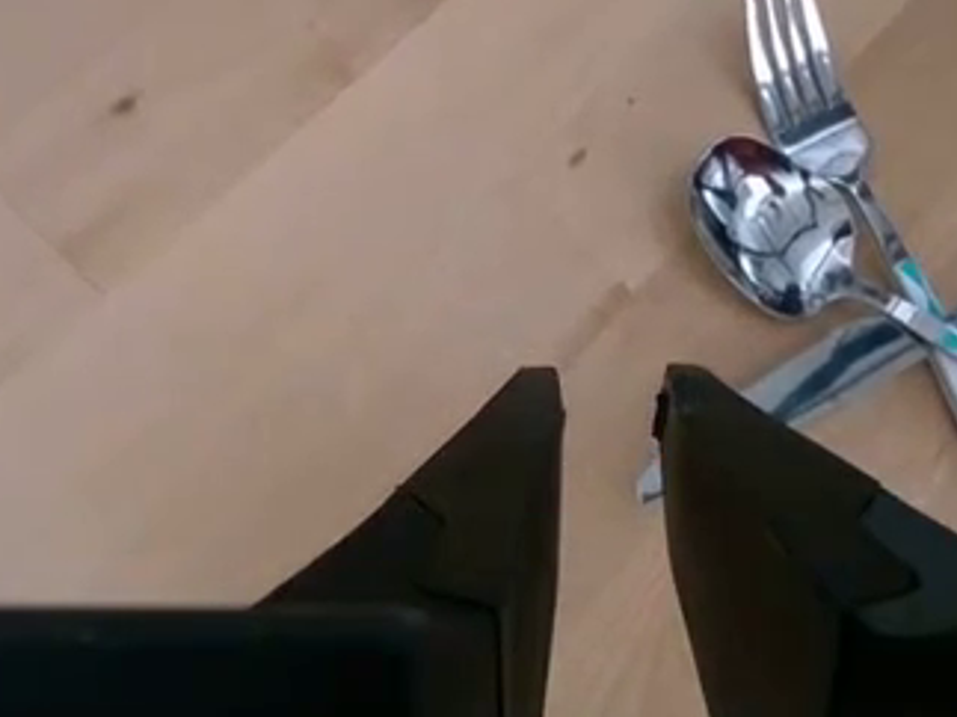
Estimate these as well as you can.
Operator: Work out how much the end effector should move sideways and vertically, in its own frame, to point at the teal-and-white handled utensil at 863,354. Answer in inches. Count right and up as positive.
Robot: [3.2, -2.5]
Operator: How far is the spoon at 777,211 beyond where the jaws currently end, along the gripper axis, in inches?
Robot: 5.6
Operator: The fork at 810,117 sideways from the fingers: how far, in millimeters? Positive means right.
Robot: 69
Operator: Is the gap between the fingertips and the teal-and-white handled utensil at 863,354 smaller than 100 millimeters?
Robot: Nope
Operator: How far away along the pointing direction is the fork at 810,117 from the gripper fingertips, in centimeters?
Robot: 17.6
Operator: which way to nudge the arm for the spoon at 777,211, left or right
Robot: right
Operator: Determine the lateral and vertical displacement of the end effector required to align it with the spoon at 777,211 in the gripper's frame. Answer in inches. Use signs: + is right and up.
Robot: [2.1, -0.8]
